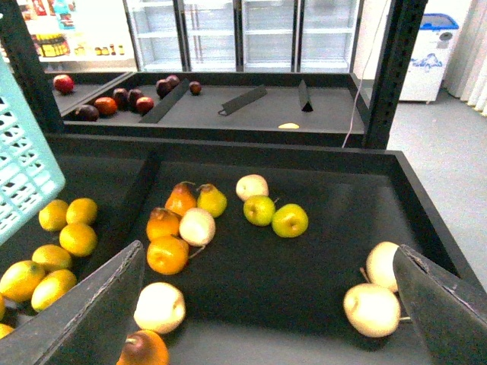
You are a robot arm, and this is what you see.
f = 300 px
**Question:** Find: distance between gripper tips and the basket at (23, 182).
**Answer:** about 38.6cm

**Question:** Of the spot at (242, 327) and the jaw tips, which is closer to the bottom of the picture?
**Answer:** the spot at (242, 327)

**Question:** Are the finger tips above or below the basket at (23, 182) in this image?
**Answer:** below

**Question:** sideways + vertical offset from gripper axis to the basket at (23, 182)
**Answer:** 27.8cm to the left; 11.1cm down

